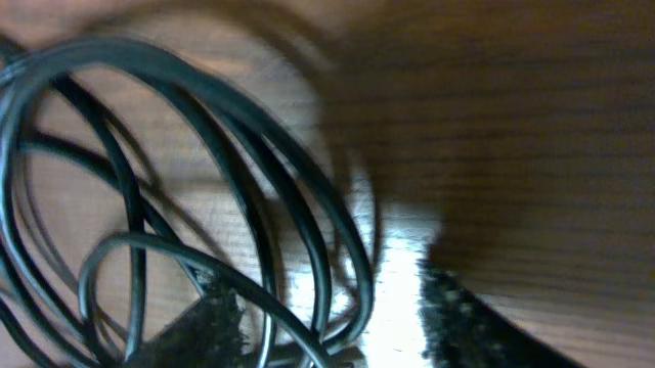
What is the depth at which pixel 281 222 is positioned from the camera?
101mm

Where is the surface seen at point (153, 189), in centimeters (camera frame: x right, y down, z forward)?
(-5.7, 0.2, 11.1)

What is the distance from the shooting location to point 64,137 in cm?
11.3

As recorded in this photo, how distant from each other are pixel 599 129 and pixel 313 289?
0.283ft

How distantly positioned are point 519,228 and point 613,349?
43mm

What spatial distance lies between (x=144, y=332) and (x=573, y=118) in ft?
0.539

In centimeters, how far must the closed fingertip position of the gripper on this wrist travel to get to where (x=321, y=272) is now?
0.9

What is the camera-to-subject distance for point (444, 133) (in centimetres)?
8.0

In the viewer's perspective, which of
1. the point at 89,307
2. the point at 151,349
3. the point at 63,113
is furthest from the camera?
the point at 89,307

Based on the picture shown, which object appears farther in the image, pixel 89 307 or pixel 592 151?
pixel 89 307

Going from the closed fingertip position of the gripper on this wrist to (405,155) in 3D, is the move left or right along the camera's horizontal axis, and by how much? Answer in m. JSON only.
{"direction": "right", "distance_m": 0.021}

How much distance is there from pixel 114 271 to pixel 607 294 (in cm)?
16.1

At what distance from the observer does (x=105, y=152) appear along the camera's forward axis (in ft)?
0.361

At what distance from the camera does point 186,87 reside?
3.56 inches

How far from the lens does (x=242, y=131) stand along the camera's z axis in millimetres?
91

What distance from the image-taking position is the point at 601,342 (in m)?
0.088

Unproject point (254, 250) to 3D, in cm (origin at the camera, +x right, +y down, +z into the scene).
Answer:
(-2.3, 2.2, 10.8)

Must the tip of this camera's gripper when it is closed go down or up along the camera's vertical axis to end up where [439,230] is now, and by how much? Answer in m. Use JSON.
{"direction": "up", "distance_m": 0.022}

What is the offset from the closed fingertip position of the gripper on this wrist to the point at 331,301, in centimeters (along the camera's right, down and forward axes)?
(0.2, 0.3, 1.0)

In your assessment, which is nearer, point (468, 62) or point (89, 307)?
point (468, 62)

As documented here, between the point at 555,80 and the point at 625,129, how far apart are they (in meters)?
0.018

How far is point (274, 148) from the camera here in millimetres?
93

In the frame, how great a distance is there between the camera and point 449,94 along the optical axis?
77 millimetres

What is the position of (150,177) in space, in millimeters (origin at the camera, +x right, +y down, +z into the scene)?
(-57, -2, 109)

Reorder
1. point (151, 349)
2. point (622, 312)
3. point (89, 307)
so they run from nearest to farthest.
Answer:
1. point (151, 349)
2. point (622, 312)
3. point (89, 307)

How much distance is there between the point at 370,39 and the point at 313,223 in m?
0.051
